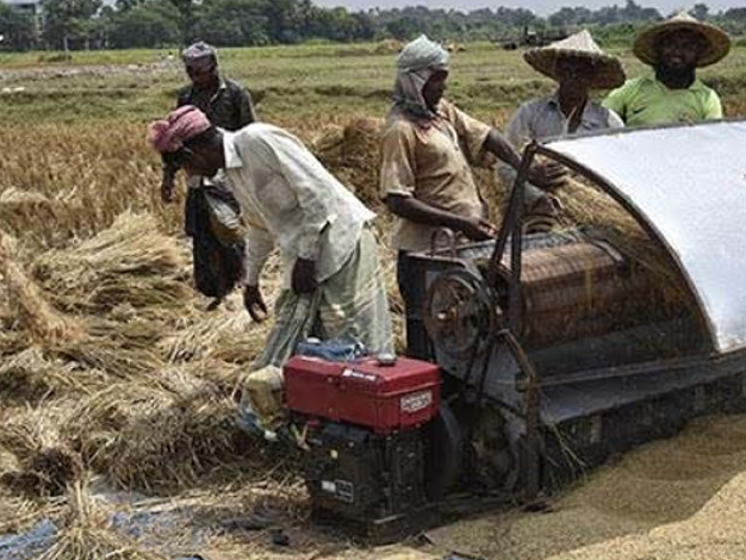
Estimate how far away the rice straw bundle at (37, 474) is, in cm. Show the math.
Edge pixels: (7, 486), (79, 455)
Actual size ~ 28.8 cm
Size in the image = sqrt((79 - 7)**2 + (486 - 455)**2) = 78 px
Focal length ~ 1390 px
Distance from the camera = focal length * actual size / size in the image = 1390 * 28.8 / 78 = 513.2 cm
